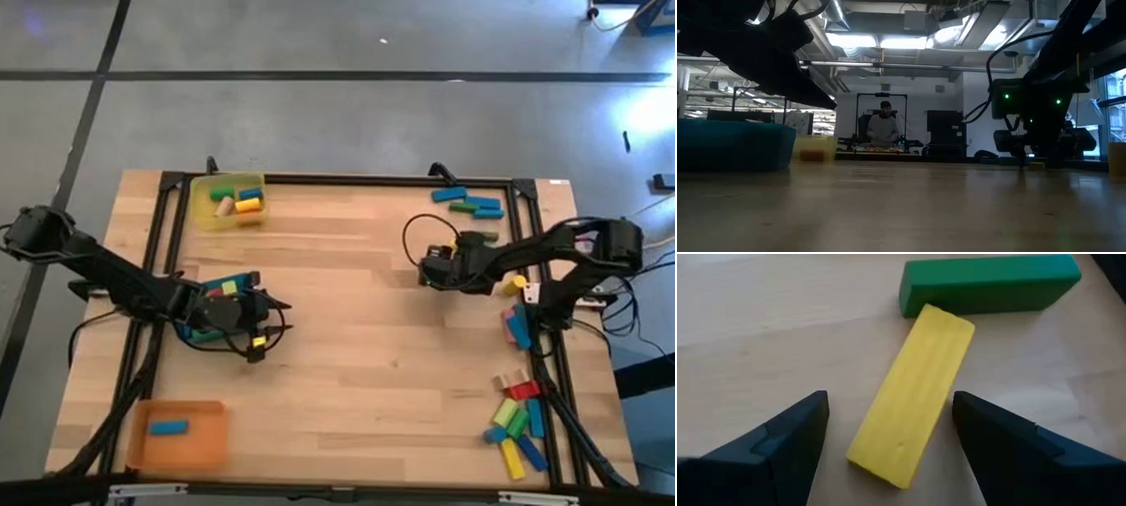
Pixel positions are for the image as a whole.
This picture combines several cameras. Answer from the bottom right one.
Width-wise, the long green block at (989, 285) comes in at 0.027 meters.
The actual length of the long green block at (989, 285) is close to 0.081 meters.
